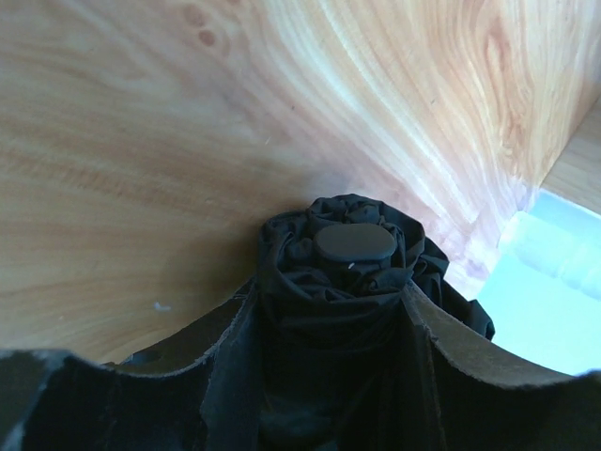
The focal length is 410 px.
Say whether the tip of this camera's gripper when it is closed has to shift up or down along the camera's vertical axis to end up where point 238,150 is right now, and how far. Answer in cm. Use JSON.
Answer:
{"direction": "up", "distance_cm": 3.9}

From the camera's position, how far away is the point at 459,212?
0.32 meters

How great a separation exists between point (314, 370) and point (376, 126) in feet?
0.31

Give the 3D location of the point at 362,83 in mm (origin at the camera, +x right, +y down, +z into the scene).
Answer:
(21, -49, 138)

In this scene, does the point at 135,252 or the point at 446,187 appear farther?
the point at 446,187

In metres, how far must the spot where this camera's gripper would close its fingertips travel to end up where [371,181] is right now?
0.05

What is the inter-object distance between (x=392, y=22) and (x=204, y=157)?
80 millimetres

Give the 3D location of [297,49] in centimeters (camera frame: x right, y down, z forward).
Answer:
(-0.1, -4.7, 10.9)

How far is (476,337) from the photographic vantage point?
85 millimetres

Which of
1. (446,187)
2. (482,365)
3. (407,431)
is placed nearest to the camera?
(482,365)

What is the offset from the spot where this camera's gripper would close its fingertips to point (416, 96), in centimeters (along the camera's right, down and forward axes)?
(3.9, -7.4, 2.1)

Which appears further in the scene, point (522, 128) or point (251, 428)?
point (522, 128)

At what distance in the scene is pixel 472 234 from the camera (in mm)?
401

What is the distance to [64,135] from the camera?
79mm

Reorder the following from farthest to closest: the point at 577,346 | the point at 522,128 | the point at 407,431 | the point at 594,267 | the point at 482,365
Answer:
the point at 577,346 > the point at 594,267 > the point at 522,128 > the point at 407,431 > the point at 482,365

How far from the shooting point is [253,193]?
125 mm

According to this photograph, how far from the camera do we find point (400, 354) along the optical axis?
4.40 inches

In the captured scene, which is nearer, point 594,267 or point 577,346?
point 594,267

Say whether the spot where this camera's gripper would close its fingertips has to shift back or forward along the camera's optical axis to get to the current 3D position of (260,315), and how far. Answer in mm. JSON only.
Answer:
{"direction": "back", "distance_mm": 32}

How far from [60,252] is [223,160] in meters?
0.04

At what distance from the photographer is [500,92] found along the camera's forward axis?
0.25 metres

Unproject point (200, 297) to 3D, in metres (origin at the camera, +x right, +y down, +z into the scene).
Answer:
(-0.032, 0.023, 0.132)

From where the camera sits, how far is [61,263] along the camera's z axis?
0.09m

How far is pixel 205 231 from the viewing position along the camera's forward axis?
0.12 metres

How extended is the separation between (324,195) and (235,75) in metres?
0.07

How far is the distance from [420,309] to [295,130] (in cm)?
6.4
